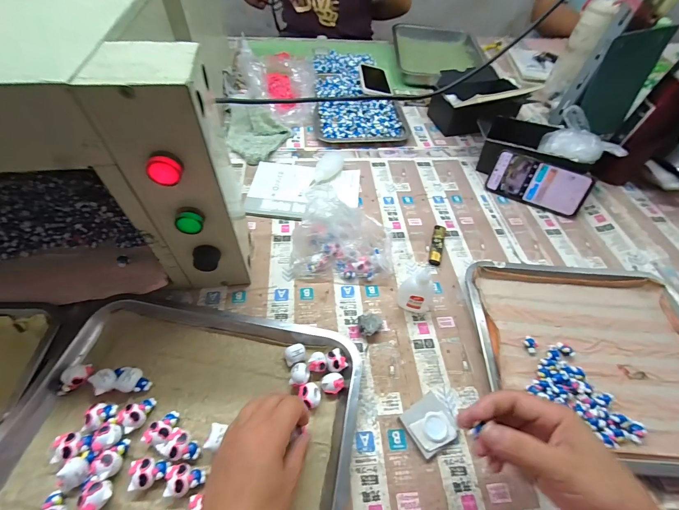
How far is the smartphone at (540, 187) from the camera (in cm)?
56.6
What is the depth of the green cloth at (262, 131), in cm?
66.7
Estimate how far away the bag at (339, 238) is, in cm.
46.4
